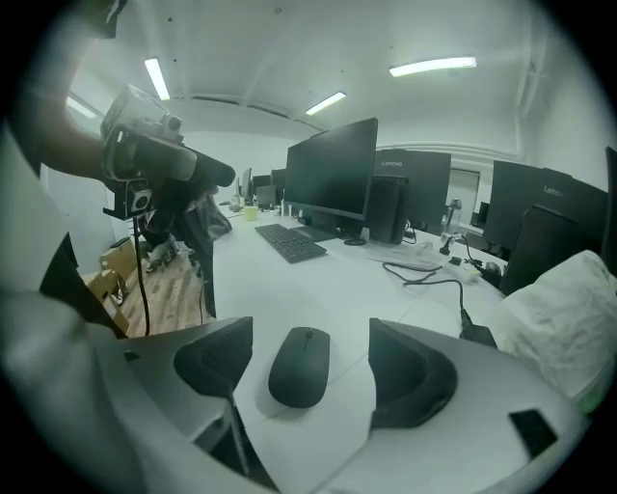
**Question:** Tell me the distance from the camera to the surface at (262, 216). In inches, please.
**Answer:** The scene depth at the surface at (262, 216) is 41.9 inches.

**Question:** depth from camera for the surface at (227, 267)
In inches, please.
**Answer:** The distance from the camera to the surface at (227, 267) is 14.2 inches.

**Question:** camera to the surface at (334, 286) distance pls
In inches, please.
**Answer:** The scene depth at the surface at (334, 286) is 12.4 inches.

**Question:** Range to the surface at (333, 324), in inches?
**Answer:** In this image, the depth of the surface at (333, 324) is roughly 8.6 inches.

